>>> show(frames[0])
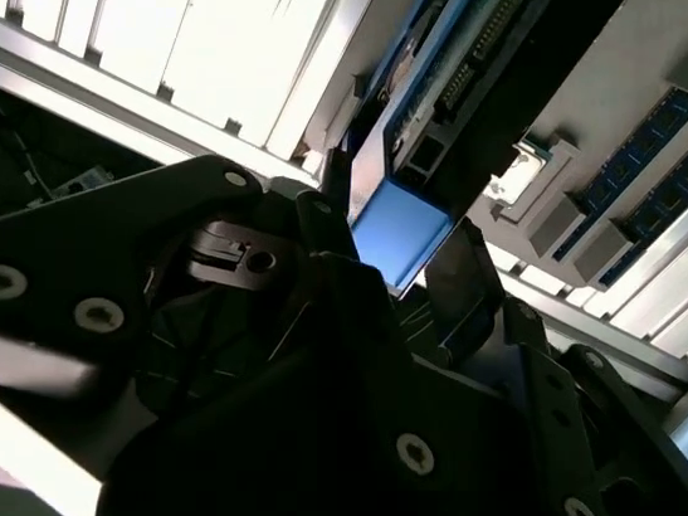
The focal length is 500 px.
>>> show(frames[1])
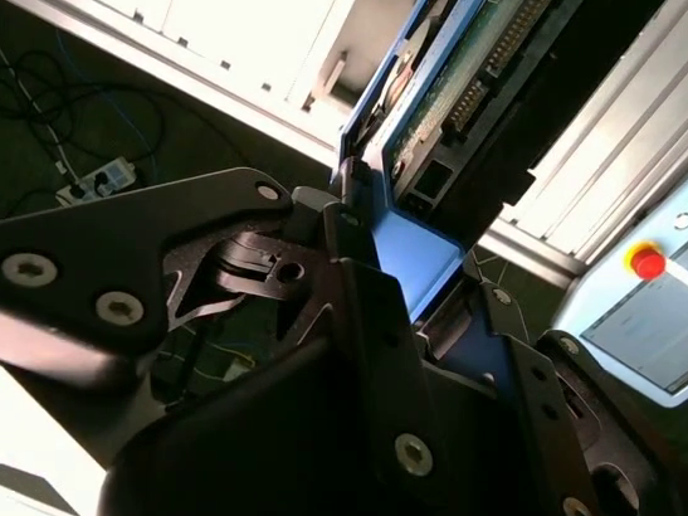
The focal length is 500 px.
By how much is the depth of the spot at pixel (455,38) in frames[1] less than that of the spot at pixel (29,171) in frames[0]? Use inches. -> 42 inches
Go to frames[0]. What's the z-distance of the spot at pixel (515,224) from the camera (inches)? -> 11 inches
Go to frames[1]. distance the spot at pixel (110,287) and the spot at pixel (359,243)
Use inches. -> 2 inches
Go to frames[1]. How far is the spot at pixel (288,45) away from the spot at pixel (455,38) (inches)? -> 13 inches
